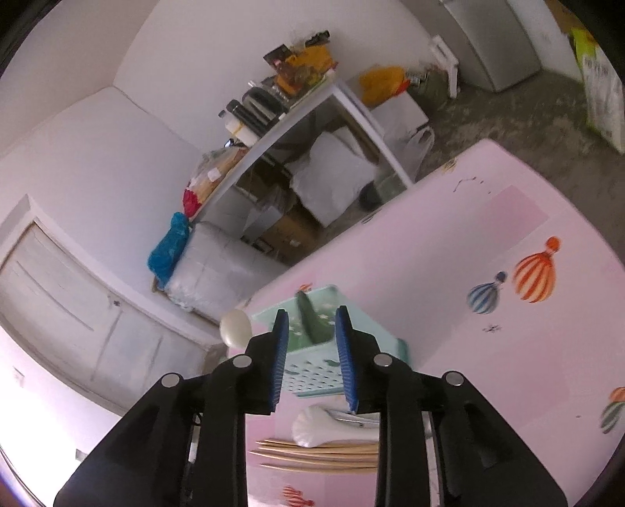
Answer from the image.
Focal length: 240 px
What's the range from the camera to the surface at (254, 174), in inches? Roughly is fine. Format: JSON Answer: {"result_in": 71}
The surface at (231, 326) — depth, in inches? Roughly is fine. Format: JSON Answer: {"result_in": 12}
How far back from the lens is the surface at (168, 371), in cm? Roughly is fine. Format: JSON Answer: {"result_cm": 149}
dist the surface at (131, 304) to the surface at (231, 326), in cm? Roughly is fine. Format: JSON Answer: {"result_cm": 174}
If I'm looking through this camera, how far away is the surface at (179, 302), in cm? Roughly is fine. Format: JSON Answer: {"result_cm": 137}
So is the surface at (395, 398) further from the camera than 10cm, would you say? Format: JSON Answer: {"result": false}
